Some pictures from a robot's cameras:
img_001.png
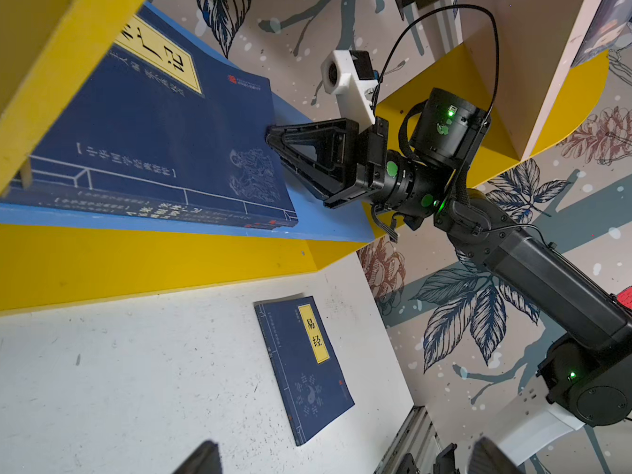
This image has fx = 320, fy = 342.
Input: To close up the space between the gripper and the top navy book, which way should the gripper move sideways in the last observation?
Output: left
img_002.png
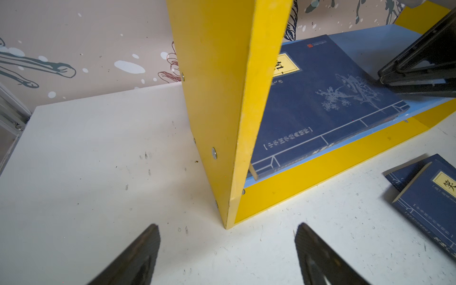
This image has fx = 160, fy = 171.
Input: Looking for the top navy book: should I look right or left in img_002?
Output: right
